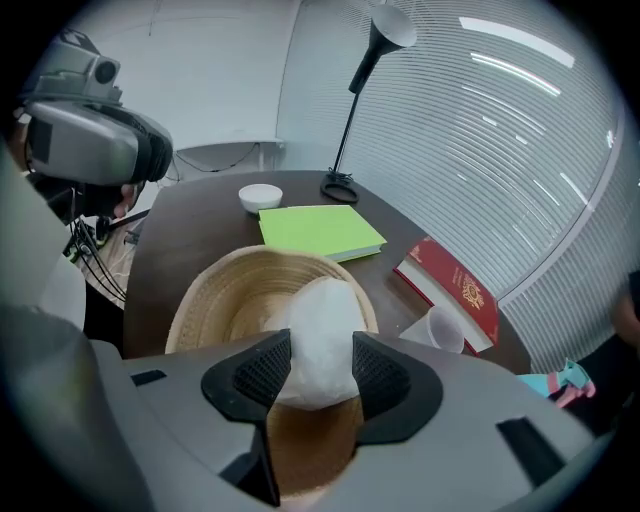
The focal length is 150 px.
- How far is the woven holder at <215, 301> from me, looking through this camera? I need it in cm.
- About 12.6cm
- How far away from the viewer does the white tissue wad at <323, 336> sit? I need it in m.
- About 0.109m
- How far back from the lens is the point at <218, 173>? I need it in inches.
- About 48.9in
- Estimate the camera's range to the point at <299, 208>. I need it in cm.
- About 33.3cm
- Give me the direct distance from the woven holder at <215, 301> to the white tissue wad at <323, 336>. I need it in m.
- About 0.107m
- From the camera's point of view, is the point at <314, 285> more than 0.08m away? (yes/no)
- Yes
